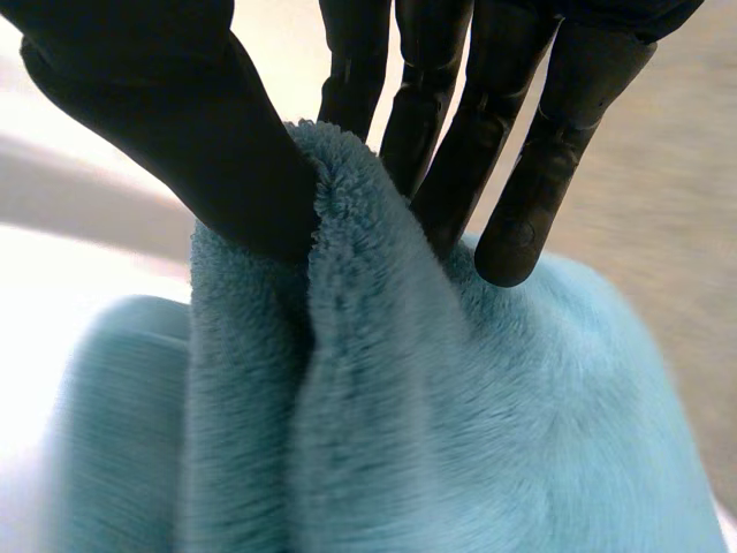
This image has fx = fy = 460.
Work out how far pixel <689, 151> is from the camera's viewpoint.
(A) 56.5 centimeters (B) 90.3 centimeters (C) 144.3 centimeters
A
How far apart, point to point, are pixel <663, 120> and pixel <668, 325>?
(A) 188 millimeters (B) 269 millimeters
B
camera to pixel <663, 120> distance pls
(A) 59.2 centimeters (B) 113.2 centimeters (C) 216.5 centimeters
A
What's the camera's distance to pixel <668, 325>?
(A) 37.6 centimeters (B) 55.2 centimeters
B
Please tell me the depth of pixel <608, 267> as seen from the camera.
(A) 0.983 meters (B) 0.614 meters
B
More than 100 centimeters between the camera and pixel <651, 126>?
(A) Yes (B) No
B
